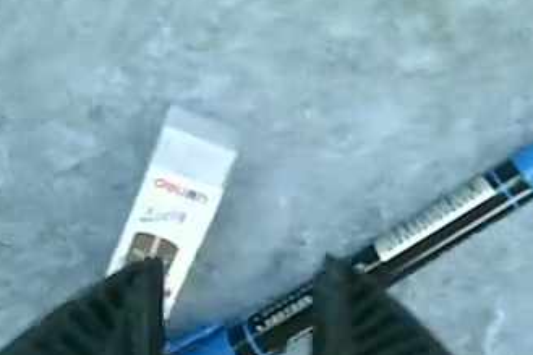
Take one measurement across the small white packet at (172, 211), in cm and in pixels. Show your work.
True span ≈ 1.7 cm
Endpoints: (136, 197), (209, 225)
Apparent span = √((209 − 136)² + (225 − 197)²) = 78 px
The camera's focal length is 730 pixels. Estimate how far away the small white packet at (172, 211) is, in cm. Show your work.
Distance = focal length × true span / apparent span = 730 × 1.7 / 78 = 15.9 cm
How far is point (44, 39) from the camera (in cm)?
15.4
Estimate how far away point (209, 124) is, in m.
0.159
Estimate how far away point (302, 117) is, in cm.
15.8
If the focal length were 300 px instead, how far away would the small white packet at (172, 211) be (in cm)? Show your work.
Distance = focal length × true span / apparent span = 300 × 1.7 / 78 = 6.5 cm
